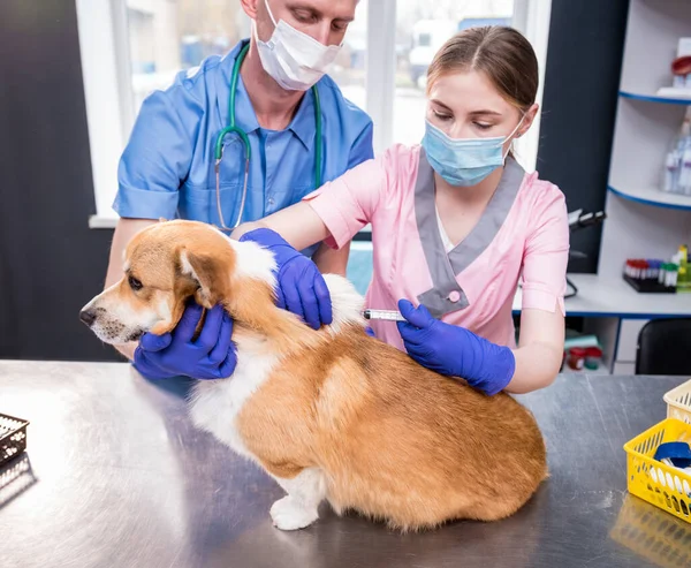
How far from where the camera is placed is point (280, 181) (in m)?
1.82

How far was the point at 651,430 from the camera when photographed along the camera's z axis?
1.41 meters

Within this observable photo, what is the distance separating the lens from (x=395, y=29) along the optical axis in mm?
3617

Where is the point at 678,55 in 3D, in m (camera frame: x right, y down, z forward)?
(1.50, -1.03, 3.07)

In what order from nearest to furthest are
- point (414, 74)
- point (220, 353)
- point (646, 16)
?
point (220, 353), point (646, 16), point (414, 74)

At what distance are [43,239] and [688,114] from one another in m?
3.27

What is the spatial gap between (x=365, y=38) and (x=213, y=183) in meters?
2.17

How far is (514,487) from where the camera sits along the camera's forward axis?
1.29 metres

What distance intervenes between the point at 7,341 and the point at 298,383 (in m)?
3.14

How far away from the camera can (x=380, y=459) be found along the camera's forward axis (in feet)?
4.05

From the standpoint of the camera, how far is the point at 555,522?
1.29 meters

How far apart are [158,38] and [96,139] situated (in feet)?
2.13

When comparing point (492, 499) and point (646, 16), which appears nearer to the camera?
point (492, 499)

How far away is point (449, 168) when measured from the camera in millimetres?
1495

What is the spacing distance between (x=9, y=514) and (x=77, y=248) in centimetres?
257

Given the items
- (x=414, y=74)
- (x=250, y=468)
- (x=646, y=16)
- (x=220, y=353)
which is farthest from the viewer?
(x=414, y=74)

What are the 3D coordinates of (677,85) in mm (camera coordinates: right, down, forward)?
(1494, -891, 3061)

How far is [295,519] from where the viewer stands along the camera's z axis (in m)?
1.27

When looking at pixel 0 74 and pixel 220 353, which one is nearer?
pixel 220 353

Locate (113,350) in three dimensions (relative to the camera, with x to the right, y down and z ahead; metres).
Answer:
(-1.29, 0.37, 3.78)

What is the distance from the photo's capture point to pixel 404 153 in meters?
1.67

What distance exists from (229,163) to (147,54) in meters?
2.25

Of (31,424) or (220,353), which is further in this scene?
(31,424)
